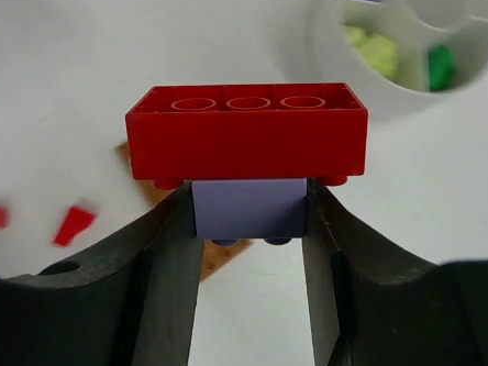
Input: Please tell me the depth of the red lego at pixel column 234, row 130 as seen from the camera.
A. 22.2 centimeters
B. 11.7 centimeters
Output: B.
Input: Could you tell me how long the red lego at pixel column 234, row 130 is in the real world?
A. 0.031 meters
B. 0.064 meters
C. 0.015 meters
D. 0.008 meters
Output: B.
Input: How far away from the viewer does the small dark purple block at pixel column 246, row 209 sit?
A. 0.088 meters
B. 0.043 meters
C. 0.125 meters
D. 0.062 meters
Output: C.
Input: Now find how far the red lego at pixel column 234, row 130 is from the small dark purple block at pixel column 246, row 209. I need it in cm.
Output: 2.4 centimeters
